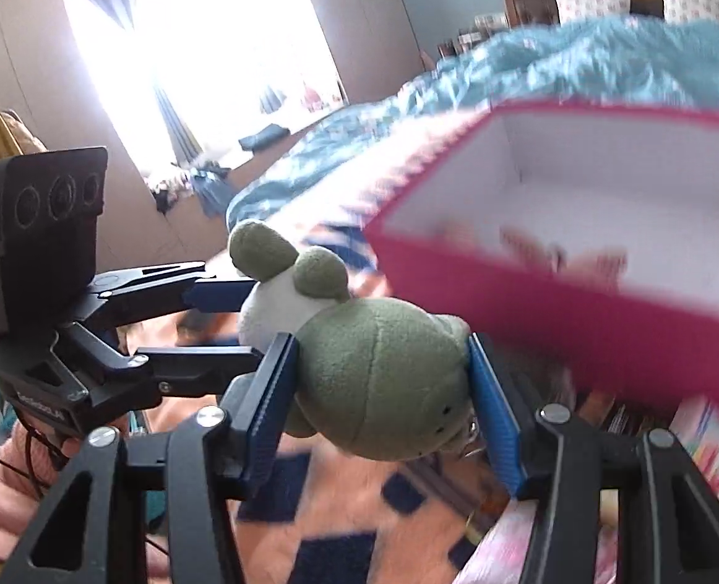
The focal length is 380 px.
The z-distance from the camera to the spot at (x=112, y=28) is 4.9 feet.
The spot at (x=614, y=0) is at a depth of 3.8 feet.
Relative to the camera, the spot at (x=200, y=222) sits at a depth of 6.8 feet.
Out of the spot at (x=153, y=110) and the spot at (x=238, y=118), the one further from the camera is the spot at (x=238, y=118).
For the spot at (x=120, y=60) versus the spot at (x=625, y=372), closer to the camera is the spot at (x=625, y=372).
